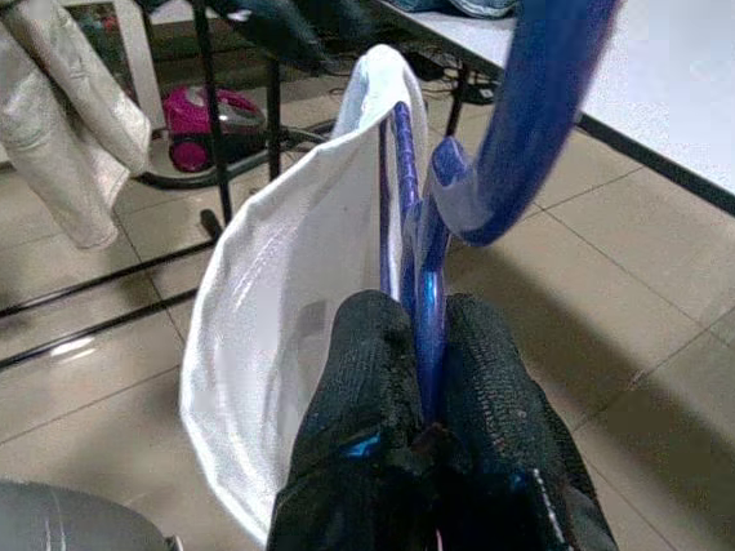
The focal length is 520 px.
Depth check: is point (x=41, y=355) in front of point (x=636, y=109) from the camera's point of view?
no
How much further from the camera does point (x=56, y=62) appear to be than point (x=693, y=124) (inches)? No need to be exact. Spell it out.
thirteen inches
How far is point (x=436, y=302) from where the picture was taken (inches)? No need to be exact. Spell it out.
three inches
